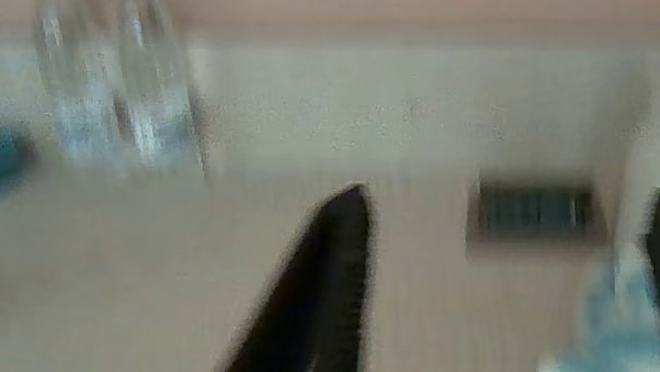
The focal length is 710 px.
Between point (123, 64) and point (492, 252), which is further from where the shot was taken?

point (123, 64)

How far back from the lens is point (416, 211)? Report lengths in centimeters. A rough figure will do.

75cm

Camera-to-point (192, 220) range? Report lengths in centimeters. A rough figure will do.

79cm

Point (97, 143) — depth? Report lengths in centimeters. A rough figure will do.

85cm

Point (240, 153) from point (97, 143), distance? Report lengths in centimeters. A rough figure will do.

15cm

